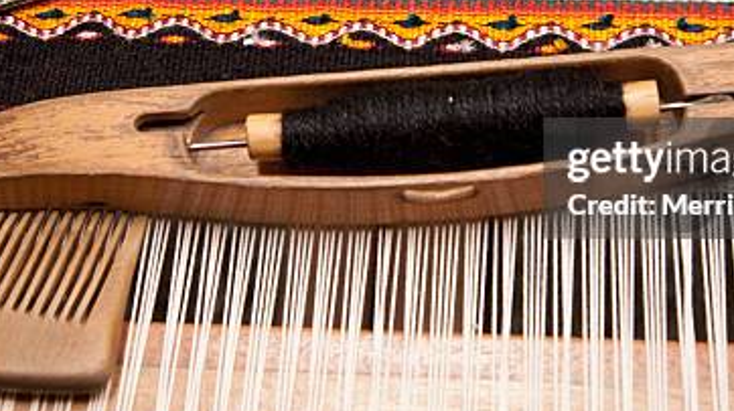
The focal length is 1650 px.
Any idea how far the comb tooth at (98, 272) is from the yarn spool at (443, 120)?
The distance is about 107 millimetres.
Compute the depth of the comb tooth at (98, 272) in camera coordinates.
464 millimetres, roughly.
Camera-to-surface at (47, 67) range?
I'd say 503 millimetres.
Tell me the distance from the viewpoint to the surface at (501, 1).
Its depth is about 510 millimetres.
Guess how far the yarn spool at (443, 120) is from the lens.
It's about 454 millimetres away.
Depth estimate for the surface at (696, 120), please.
Approximately 452 millimetres.
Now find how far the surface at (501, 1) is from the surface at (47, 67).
My estimate is 141 millimetres.
